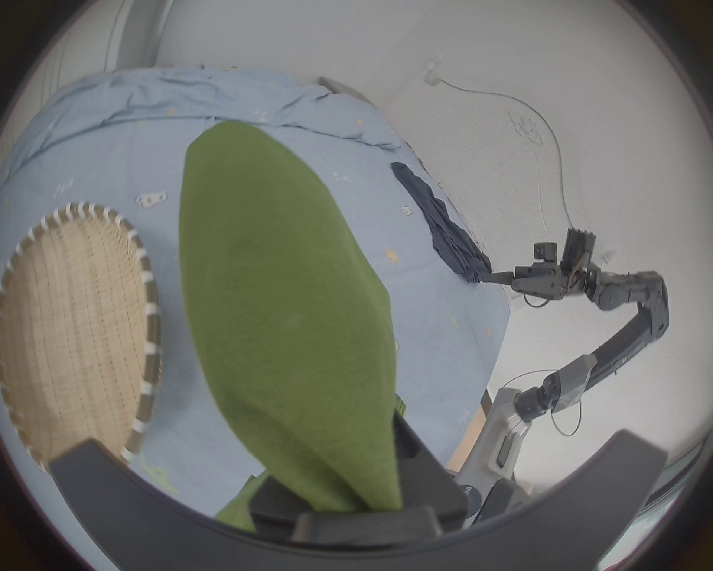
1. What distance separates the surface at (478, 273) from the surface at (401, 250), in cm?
about 34.3 centimetres
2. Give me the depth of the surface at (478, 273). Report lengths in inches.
about 23.4 inches
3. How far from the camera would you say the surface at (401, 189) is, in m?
about 0.618 metres
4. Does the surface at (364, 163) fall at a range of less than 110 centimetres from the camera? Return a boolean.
true
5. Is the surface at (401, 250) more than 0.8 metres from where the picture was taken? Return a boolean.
false
